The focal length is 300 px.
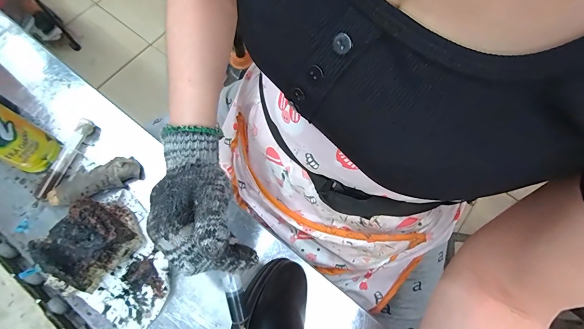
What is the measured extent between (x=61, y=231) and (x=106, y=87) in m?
1.177

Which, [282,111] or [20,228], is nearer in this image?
[282,111]

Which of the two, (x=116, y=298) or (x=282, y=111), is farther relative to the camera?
(x=116, y=298)

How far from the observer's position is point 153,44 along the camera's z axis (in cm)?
141.3

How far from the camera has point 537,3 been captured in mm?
123

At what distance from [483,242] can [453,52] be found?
0.188 m

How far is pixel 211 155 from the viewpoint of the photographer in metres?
0.302

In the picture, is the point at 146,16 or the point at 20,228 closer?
the point at 20,228

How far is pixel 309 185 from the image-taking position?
12.84 inches

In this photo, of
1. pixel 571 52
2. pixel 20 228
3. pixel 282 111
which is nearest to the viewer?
pixel 571 52

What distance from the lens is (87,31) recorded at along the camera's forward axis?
1.398 m

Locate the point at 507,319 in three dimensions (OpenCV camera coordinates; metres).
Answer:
(0.172, 0.123, 0.240)

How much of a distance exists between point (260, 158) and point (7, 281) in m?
0.398

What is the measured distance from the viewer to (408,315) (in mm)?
420

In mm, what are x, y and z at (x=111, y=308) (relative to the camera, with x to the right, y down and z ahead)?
(-229, 182, 380)

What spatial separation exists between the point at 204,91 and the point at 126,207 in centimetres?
22.9

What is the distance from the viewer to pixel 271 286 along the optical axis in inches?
13.41

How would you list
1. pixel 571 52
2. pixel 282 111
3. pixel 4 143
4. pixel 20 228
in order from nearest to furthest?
pixel 571 52 < pixel 282 111 < pixel 4 143 < pixel 20 228

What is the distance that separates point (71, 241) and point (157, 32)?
135.0 cm

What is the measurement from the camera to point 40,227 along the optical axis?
421mm

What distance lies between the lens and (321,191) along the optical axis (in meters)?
0.313

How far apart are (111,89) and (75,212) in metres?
1.164

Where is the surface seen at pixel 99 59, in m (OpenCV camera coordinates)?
(-0.858, -0.469, 1.342)
